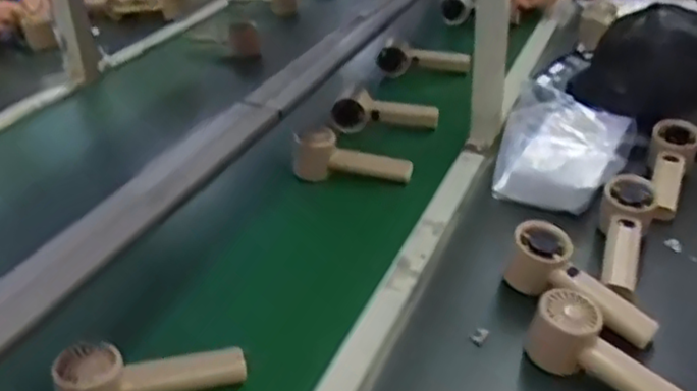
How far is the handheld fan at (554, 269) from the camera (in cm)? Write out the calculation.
Edges: (512, 255), (659, 325)
Physical size ≈ 16.4 cm
Apparent size = sqrt((659 - 512)^2 + (325 - 255)^2) = 163 px
Focal length ≈ 700 px
Distance = focal length * physical size / apparent size = 700 * 16.4 / 163 = 70.4 cm
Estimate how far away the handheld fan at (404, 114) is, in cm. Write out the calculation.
Edges: (330, 114), (438, 109)
Physical size ≈ 16.1 cm
Apparent size = sqrt((438 - 330)^2 + (114 - 109)^2) = 108 px
Distance = focal length * physical size / apparent size = 700 * 16.1 / 108 = 104.4 cm
